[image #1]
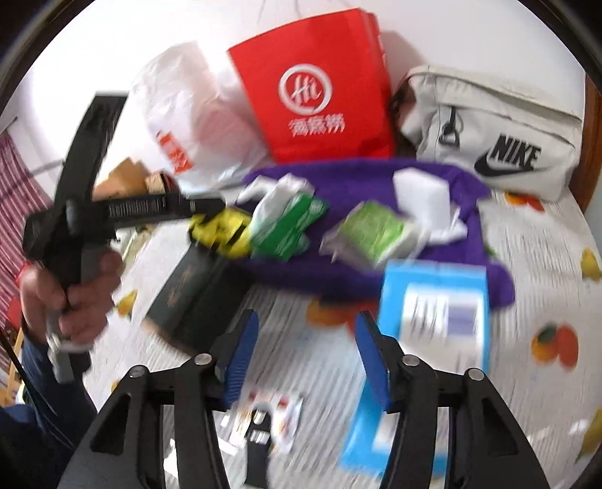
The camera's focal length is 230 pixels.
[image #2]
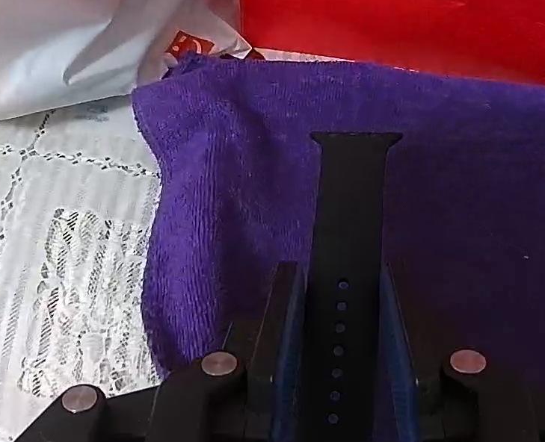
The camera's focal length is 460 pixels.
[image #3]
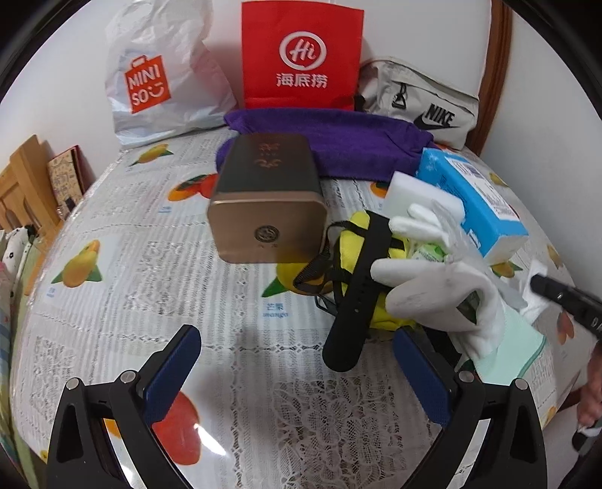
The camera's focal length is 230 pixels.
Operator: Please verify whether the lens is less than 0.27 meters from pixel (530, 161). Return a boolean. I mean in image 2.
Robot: true
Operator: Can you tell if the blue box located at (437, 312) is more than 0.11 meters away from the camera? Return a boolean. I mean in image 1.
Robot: true
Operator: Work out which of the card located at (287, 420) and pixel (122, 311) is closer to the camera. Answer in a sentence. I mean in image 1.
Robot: The card located at (287, 420) is the nearer one.
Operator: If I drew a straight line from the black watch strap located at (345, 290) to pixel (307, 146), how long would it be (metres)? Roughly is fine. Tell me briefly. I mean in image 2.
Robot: Approximately 0.07 meters.
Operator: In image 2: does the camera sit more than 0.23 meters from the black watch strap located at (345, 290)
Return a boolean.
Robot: false
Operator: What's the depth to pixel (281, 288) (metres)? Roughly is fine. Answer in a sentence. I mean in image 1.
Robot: It's 0.26 meters away.
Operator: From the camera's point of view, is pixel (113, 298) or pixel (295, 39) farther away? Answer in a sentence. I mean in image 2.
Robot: The farther one is pixel (295, 39).
